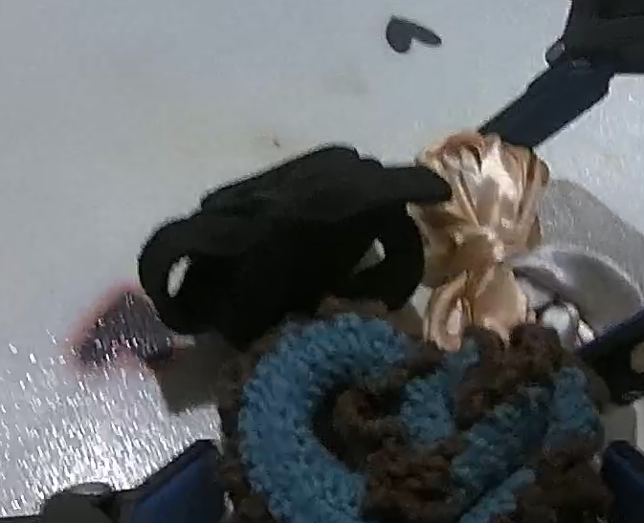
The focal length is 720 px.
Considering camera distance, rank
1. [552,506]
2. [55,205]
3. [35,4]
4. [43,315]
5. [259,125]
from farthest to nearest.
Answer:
[35,4] > [259,125] > [55,205] > [43,315] > [552,506]

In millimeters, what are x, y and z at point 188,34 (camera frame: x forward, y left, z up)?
(289, 58, 95)

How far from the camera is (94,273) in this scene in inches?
8.03

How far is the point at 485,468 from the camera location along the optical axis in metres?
0.118

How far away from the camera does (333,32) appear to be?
30.9 cm

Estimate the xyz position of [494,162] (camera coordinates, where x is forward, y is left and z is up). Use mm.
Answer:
(208, -51, 30)

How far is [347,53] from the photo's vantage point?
300 mm

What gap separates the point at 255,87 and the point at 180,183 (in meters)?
0.061

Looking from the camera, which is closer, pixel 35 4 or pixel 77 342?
pixel 77 342

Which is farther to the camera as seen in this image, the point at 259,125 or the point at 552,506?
the point at 259,125

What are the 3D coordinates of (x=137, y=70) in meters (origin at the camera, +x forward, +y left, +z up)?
(0.268, 0.074, 0.075)

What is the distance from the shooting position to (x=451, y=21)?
0.337 m

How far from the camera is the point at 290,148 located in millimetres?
253

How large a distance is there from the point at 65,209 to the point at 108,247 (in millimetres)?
22

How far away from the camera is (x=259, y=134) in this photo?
10.09 inches

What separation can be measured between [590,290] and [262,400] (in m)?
0.103

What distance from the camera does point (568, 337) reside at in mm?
173

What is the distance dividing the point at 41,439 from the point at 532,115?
0.582 ft

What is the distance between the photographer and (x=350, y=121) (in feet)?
0.885

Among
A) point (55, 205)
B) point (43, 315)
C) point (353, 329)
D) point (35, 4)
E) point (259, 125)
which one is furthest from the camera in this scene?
point (35, 4)

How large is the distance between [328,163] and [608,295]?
8.6 cm

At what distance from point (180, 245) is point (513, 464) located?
91mm

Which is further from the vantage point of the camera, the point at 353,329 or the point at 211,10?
the point at 211,10
